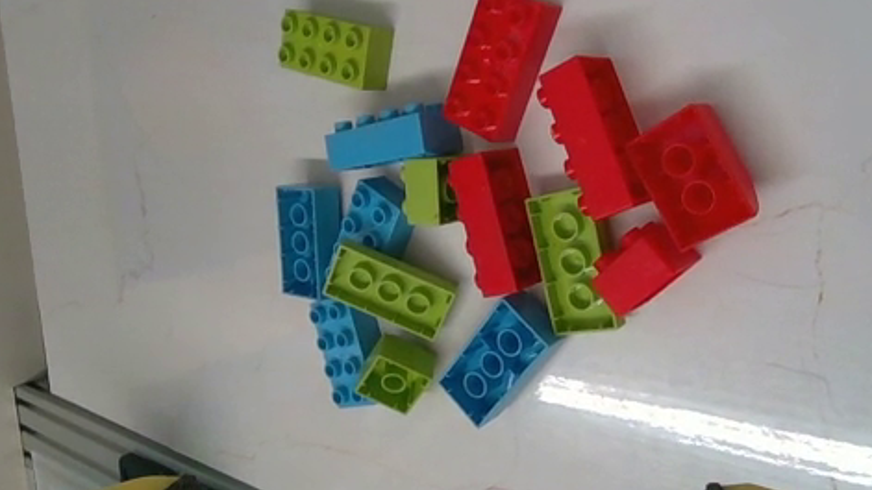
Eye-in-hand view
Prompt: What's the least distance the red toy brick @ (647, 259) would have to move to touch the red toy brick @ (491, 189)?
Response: 4 cm.

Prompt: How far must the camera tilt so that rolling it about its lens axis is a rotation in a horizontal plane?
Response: 39 deg.

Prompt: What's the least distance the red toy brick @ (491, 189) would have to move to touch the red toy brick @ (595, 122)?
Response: 3 cm.

